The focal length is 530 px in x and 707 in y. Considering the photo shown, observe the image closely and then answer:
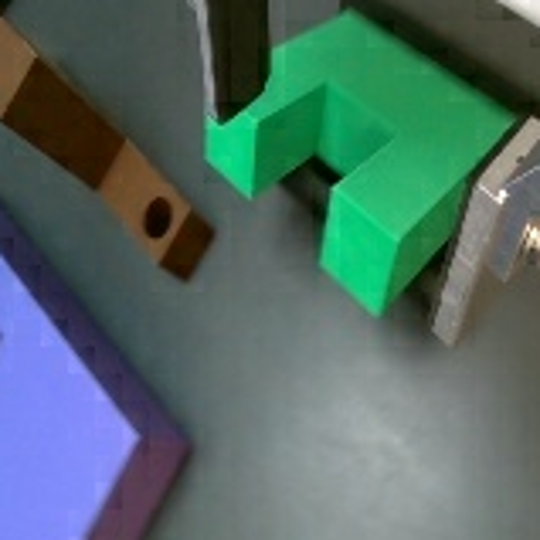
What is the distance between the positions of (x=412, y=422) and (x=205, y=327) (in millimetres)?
125

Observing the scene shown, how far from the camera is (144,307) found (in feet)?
1.090

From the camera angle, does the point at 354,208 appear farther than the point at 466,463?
No

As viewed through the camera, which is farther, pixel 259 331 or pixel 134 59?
pixel 134 59

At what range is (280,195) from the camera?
1.028ft

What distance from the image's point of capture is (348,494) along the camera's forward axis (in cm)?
26.4

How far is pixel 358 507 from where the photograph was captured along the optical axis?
26.1 centimetres

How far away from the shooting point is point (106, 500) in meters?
0.255

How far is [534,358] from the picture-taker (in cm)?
24.5

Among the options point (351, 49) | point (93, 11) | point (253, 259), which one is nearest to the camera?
point (351, 49)

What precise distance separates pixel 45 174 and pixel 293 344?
0.212 metres

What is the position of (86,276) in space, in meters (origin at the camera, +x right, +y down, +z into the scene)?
(-0.119, 0.004, 0.354)

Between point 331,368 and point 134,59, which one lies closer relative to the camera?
point 331,368

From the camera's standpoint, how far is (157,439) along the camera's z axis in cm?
26.9

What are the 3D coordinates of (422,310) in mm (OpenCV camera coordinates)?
(79, 16, 269)

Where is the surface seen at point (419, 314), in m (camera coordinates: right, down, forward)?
(0.077, 0.017, 0.269)

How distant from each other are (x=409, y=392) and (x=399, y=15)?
0.143 m

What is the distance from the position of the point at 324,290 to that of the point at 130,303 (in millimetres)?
125

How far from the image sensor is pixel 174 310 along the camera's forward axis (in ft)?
1.063

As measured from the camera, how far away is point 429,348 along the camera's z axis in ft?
0.866

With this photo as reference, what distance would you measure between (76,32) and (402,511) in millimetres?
339

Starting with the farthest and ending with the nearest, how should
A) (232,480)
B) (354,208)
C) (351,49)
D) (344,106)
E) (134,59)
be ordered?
(134,59)
(232,480)
(351,49)
(344,106)
(354,208)

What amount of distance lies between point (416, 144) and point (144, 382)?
19.1 centimetres
